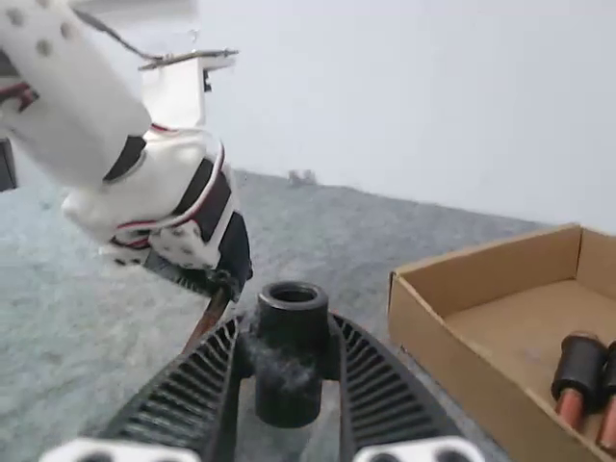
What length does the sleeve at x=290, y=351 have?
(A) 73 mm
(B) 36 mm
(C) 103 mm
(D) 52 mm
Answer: B
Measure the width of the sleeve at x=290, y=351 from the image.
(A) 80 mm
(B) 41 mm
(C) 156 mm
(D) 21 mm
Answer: D
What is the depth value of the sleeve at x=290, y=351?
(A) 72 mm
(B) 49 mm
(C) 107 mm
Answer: C
